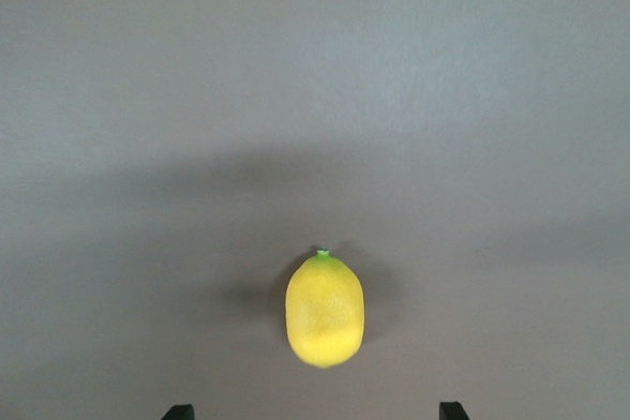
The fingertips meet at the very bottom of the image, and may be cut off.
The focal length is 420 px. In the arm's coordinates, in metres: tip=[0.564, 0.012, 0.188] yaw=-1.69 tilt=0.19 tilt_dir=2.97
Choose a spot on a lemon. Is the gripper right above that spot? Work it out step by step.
Lemon: at (325, 299)
Spot straight below the gripper: (329, 285)
Error right in the picture ≈ -0.003 m
Error up in the picture ≈ -0.009 m
Picture right, in the arm's axes = (cos(yaw), sin(yaw)) = (cos(-1.69), sin(-1.69)) = (-0.119, -0.993)
Picture up, in the arm's axes = (-sin(yaw), cos(yaw)) = (0.993, -0.119)
Move = error right × picture right + error up × picture up = -0.003 × (-0.119, -0.993) + (-0.009) × (0.993, -0.119) = (-0.009, 0.004) m
New position = tip + move = (0.564, 0.012) + (-0.009, 0.004) = (0.555, 0.016) m
Distance to move = √((-0.009)² + 0.004²) = 0.010 m
Lined up (within 0.02 m)? 0.010 < 0.02, so yes
